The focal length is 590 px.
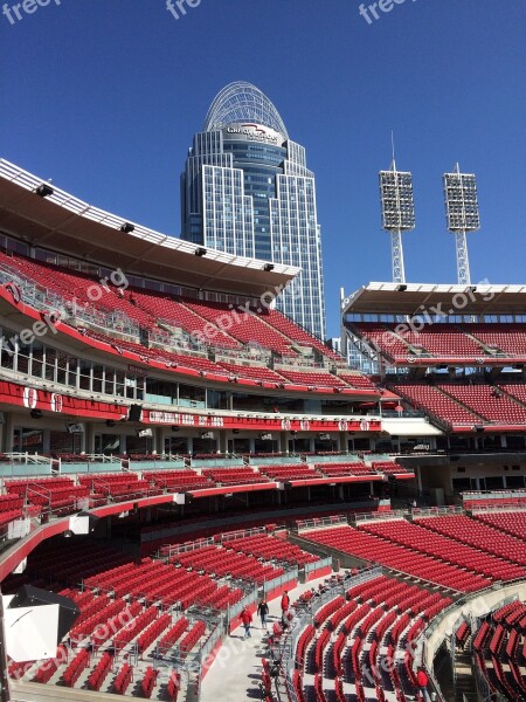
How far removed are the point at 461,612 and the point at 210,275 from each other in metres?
33.4

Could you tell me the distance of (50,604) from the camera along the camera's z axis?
25.6ft

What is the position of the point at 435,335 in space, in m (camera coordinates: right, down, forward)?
(16.29, -1.49, 55.53)

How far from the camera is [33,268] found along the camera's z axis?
1368 inches

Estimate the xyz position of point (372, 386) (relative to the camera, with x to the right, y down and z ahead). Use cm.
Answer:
(853, 278, 4584)

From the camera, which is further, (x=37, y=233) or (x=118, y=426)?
(x=37, y=233)

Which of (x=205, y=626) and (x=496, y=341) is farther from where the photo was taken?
(x=496, y=341)

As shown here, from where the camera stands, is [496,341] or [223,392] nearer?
[223,392]

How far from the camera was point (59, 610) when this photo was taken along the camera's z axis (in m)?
7.86

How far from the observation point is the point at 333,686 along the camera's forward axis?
16156mm

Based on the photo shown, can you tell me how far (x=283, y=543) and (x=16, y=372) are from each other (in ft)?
53.2

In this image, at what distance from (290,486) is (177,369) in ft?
31.1

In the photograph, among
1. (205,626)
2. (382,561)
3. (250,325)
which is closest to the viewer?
(205,626)

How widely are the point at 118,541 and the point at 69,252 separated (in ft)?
75.3

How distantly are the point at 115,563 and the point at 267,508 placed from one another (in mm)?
16350

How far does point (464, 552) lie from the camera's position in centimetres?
3309

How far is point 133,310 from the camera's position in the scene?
129ft

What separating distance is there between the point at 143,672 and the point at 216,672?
9.60 feet

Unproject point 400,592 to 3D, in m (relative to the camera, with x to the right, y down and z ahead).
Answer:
(6.08, 10.68, 26.00)

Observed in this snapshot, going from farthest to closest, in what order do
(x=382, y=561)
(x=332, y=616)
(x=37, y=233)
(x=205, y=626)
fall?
(x=37, y=233) → (x=382, y=561) → (x=332, y=616) → (x=205, y=626)

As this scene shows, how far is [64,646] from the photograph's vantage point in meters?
13.1

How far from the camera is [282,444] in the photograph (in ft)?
138

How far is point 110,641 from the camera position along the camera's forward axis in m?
14.6
